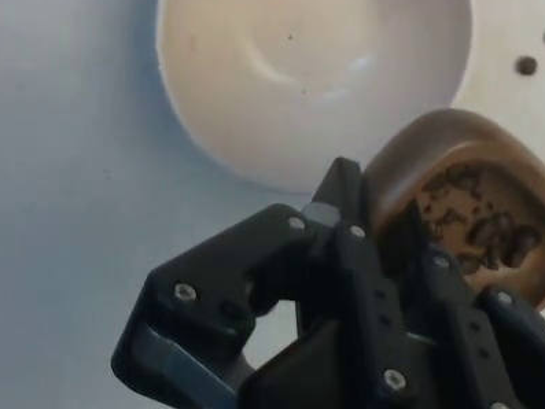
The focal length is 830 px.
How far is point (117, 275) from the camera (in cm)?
42.6
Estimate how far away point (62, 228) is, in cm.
41.2
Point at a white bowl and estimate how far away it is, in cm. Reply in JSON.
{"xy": [288, 77], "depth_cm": 36.8}
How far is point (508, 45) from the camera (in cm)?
37.0
